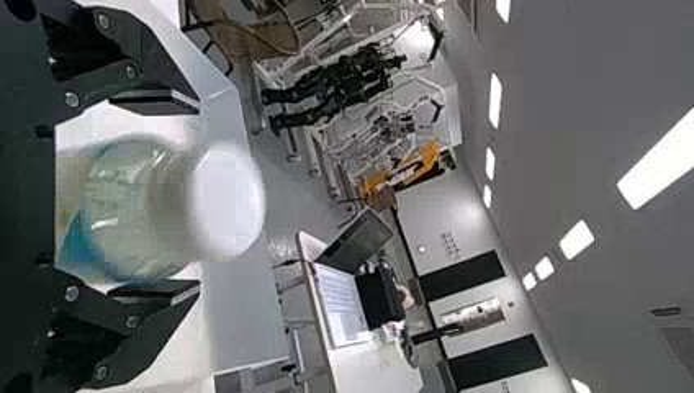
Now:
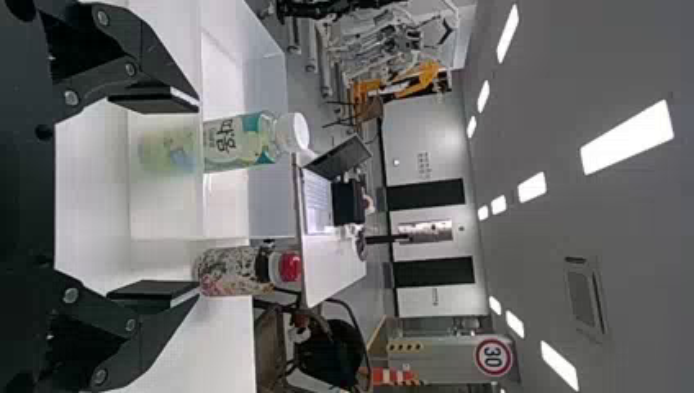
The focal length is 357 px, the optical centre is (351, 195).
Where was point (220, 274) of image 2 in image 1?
out of view
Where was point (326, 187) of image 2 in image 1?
[349, 283]
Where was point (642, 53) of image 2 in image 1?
[644, 72]
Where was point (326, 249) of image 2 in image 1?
[365, 363]
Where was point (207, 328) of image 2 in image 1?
out of view
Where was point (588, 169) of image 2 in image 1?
[635, 203]
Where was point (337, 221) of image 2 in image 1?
[372, 323]
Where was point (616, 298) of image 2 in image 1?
out of view
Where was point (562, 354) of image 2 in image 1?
out of view
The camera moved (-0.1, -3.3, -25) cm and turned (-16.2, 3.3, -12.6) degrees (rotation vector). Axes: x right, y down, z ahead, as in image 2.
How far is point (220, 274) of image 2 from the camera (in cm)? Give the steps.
Same point in image 1: out of view, so can't triangulate
Estimated depth ~ 44.7 cm
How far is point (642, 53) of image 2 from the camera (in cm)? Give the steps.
Same point in image 1: (644, 72)
Lens distortion: small
Without the rotation = (644, 72) rotated by (16.2, -3.3, 12.6) degrees = (675, 29)
Parallax in x = 675 - 642 = 33 px
Pixels from centre = 675 - 351 = 324 px
Depth = (focal length * move right - pixels from centre * move ahead) / parallax = (357 * (-0.1) - 324 * (-25)) / 33 = (-35.7 - (-8100)) / 33 = 8064.3 / 33 = 244.4 cm
